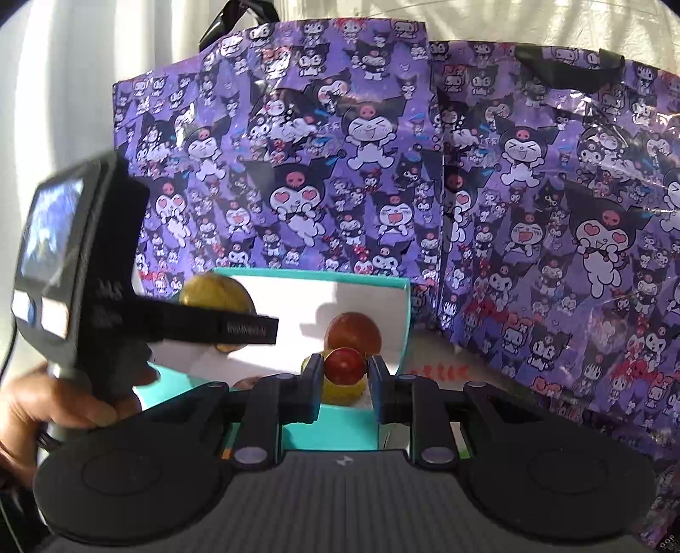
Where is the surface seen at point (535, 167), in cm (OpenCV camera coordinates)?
(22.2, -13.9, 30.0)

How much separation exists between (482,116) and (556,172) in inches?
4.51

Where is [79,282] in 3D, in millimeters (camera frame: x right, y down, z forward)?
(-98, -2, 87)

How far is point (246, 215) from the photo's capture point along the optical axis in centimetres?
39.7

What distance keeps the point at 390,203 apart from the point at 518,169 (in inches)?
6.47

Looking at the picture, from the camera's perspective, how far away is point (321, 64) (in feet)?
0.934

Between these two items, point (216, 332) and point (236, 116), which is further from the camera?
point (236, 116)

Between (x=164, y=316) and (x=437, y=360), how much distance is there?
345 millimetres

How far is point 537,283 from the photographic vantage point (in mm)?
284

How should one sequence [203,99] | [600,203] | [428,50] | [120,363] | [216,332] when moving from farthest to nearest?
[203,99] > [428,50] > [600,203] > [216,332] > [120,363]

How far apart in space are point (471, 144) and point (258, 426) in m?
0.390

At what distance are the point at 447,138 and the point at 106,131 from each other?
517mm

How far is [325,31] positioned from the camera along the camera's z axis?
10.67 inches

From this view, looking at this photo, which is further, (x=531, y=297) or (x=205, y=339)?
(x=531, y=297)

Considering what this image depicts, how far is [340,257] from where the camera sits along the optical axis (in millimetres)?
407

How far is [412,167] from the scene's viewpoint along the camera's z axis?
0.334 meters

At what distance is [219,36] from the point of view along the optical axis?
282mm

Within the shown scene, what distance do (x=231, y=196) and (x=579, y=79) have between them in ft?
1.413

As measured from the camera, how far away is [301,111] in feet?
1.009

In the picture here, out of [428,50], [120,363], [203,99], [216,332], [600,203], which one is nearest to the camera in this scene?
[120,363]

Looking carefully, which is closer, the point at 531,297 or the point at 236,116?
the point at 531,297

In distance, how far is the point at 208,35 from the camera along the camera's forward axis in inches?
11.08

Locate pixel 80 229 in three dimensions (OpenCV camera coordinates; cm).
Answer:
(-9.9, -2.2, 8.7)
